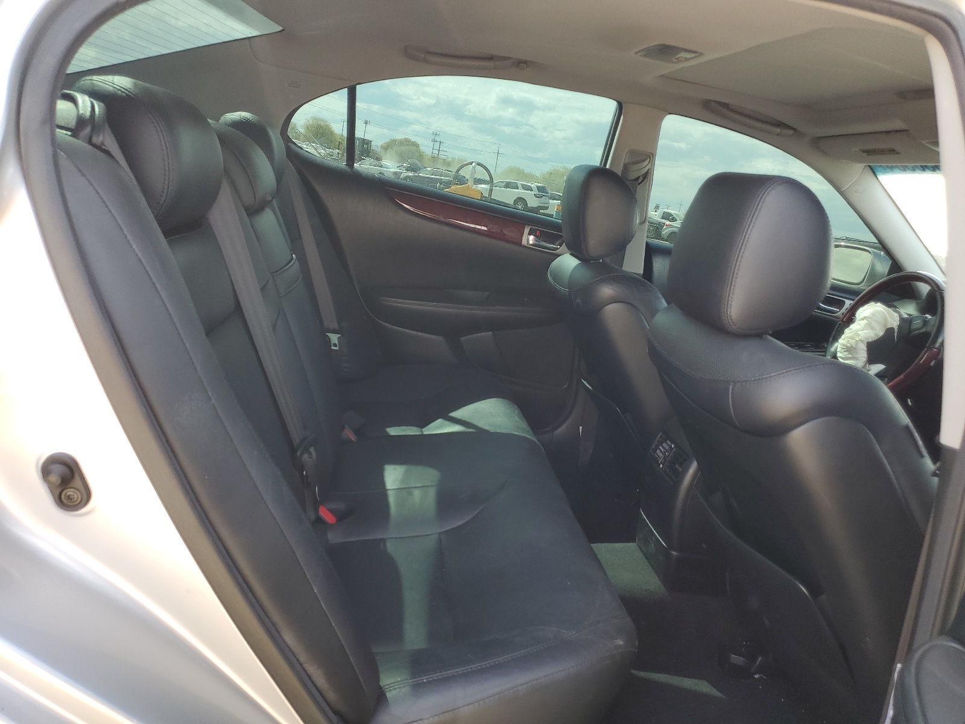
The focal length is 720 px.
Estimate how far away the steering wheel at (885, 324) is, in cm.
190.9
